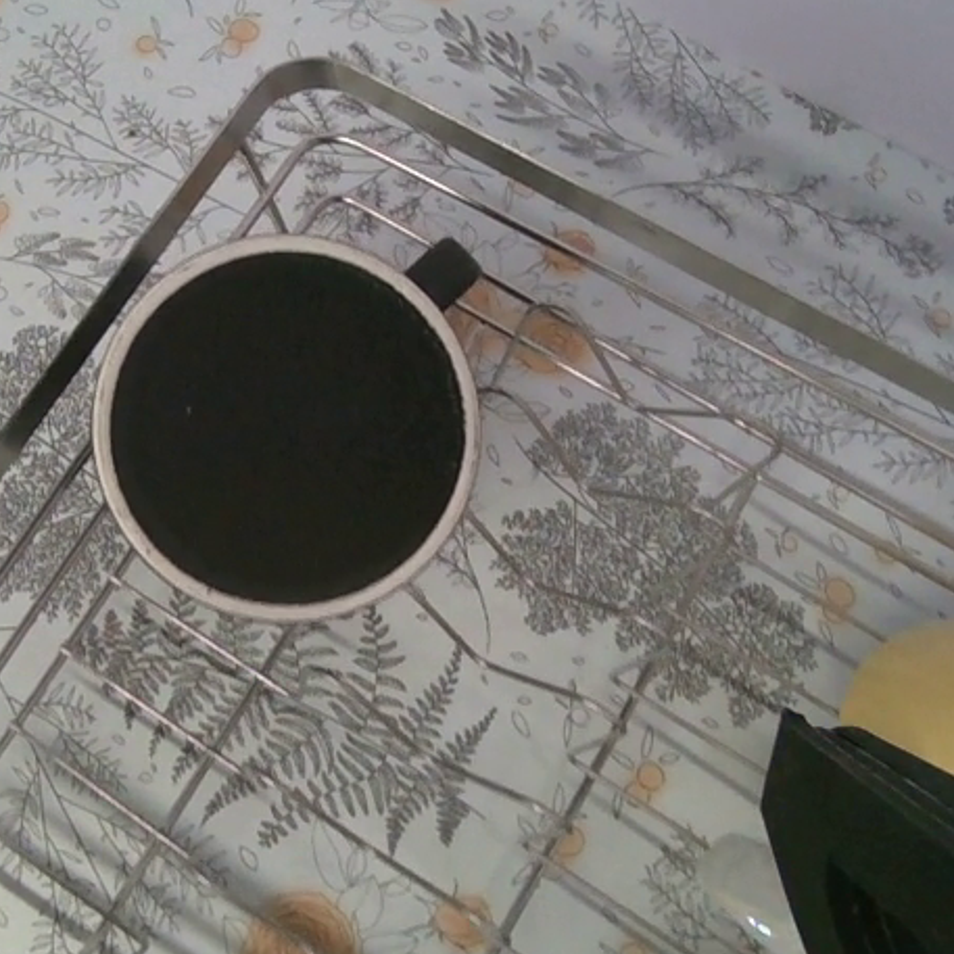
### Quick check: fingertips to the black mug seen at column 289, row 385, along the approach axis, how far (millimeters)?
108 mm.

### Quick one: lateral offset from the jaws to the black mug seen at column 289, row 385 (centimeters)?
Left by 1.9 cm.

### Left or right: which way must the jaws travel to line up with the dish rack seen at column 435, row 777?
Right.

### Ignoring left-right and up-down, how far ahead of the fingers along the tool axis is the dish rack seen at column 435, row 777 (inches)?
6.6 in.

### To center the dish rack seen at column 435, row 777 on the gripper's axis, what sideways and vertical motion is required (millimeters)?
Right by 21 mm, down by 163 mm.

